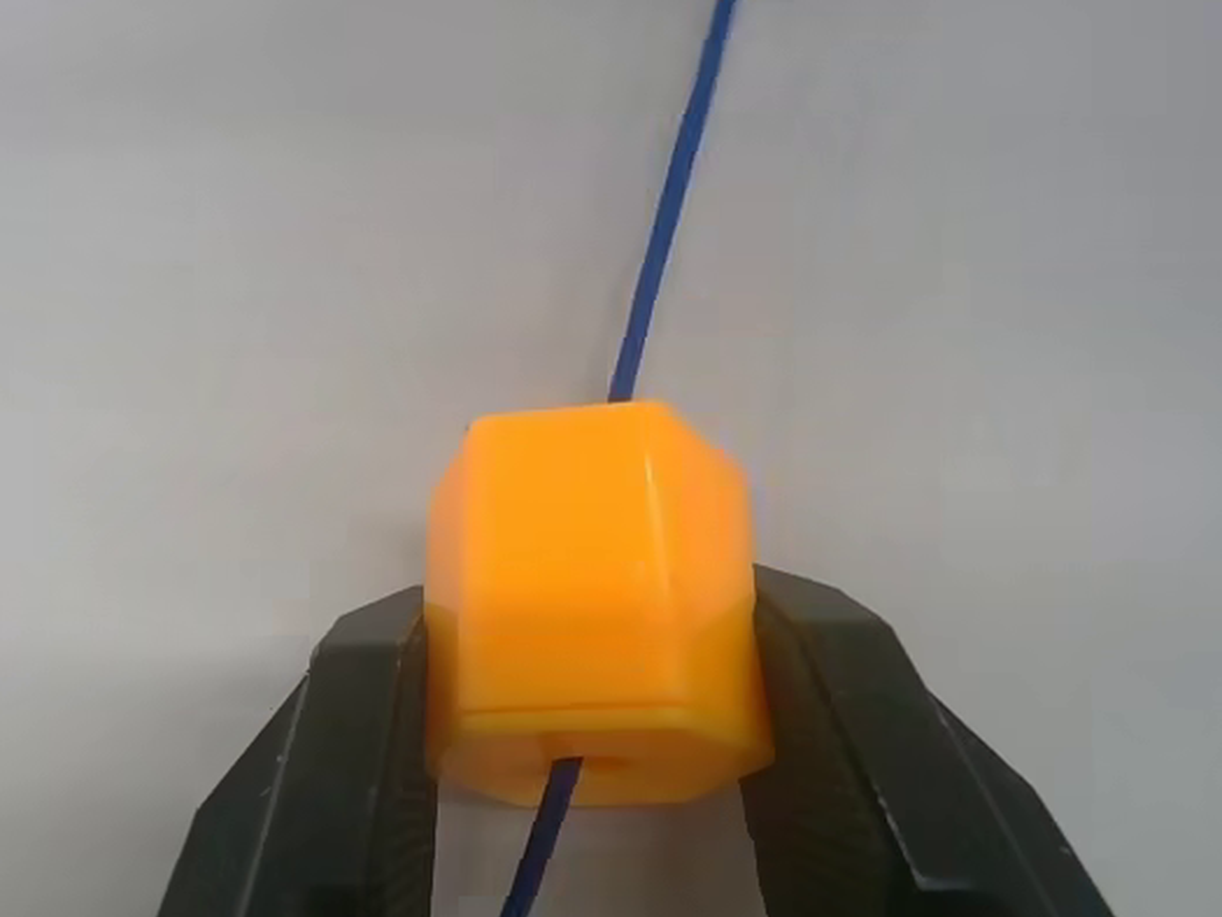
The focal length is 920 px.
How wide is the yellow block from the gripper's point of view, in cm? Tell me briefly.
I'd put it at 3.0 cm.
